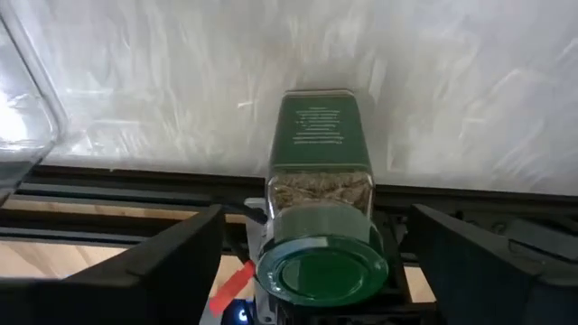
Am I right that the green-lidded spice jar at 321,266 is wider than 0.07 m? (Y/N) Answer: N
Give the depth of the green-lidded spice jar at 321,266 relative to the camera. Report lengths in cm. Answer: Roughly 10.0 cm from the viewpoint.
